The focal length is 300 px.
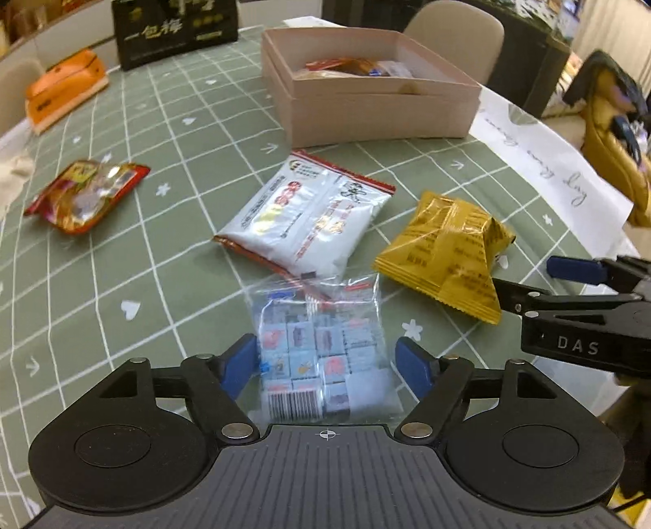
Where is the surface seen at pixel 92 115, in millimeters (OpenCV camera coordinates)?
(-336, -222, 300)

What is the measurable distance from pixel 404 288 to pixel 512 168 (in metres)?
0.221

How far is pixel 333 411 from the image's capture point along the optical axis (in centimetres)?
13.0

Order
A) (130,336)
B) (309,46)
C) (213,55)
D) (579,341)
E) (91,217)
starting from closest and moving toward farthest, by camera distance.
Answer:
(579,341), (130,336), (91,217), (309,46), (213,55)

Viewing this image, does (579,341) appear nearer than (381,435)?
No

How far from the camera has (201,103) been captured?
0.993 feet

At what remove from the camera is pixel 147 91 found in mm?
328

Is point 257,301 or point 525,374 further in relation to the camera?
point 257,301

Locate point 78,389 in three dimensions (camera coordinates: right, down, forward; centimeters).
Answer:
(-15.7, 7.6, 13.5)

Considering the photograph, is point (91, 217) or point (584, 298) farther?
point (91, 217)

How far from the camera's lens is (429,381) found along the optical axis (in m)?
0.100

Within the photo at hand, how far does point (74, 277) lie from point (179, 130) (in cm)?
18.4

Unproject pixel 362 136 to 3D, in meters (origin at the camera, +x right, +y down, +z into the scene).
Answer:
(0.034, -0.124, 0.267)

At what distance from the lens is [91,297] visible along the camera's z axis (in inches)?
6.66

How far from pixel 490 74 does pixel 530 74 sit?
1070mm

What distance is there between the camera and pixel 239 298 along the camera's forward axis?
18.0 cm

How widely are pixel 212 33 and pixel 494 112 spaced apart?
1.664ft

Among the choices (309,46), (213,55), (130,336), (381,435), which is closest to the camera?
(381,435)

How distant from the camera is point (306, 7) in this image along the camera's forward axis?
1027mm

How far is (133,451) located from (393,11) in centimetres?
239.2

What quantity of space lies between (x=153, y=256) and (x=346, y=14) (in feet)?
10.811

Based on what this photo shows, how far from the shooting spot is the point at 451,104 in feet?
0.836

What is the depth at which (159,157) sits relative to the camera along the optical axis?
0.812 ft
